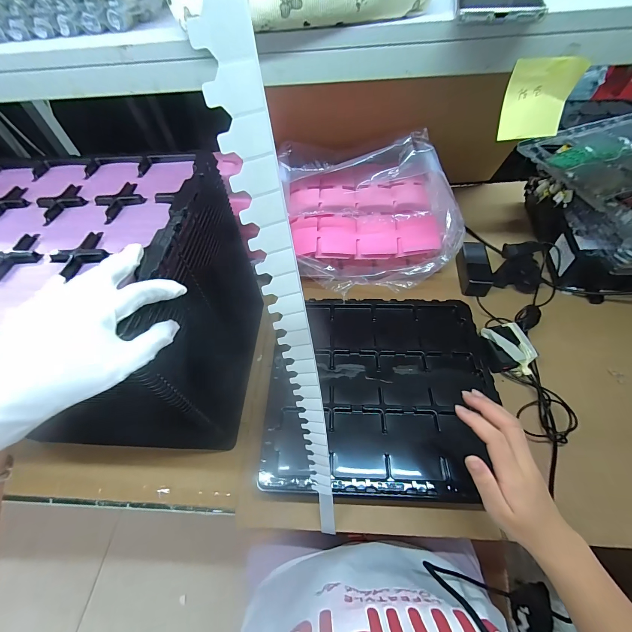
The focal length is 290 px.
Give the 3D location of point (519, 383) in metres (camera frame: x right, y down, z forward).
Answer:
(0.372, 0.123, 0.537)

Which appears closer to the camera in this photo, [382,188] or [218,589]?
[382,188]

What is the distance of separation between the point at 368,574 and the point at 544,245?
0.725m

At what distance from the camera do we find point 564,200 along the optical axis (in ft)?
2.083

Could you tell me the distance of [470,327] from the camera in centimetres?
55.0

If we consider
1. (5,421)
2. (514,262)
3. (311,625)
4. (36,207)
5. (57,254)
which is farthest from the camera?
(514,262)

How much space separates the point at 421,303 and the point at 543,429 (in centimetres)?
28.9

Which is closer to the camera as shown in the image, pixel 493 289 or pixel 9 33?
pixel 9 33

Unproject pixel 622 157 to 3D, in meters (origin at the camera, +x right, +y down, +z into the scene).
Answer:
(0.624, -0.323, 0.597)

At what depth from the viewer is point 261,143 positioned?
6.21 inches

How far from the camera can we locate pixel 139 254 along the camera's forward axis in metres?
0.303

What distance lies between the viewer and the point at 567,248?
0.610 meters

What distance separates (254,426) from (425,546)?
0.347 metres

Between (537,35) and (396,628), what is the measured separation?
564mm

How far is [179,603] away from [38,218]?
46.96 inches

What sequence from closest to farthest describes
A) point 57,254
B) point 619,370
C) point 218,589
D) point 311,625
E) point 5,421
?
1. point 5,421
2. point 311,625
3. point 57,254
4. point 619,370
5. point 218,589

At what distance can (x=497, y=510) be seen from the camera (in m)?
0.294

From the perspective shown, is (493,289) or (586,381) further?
(493,289)

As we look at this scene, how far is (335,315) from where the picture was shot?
1.929ft

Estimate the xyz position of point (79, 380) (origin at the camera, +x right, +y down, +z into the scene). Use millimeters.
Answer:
(-183, 50, 227)

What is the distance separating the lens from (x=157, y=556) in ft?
3.226

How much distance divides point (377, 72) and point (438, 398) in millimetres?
453

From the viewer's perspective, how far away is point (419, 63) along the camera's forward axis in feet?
1.048
